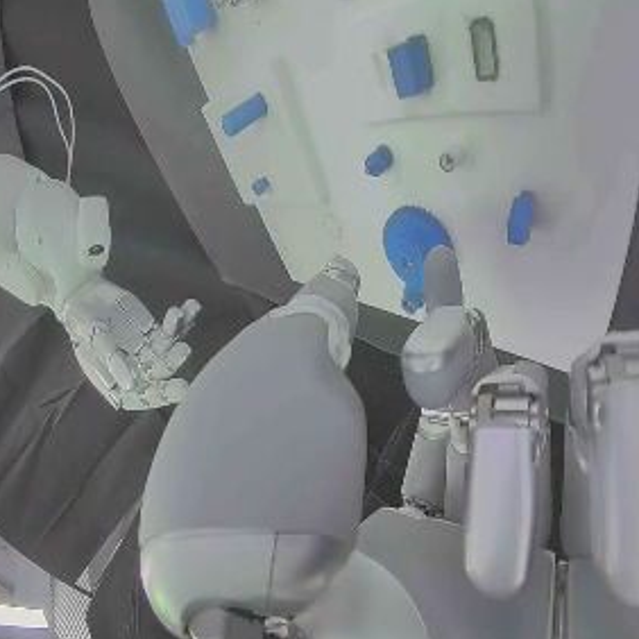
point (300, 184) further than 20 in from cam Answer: No
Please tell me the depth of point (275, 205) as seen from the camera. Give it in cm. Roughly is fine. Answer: 32 cm
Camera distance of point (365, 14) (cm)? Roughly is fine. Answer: 15 cm
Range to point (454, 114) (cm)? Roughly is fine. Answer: 15 cm
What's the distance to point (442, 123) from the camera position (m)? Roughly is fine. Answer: 0.15 m
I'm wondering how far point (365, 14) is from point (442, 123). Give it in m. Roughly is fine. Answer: 0.07 m
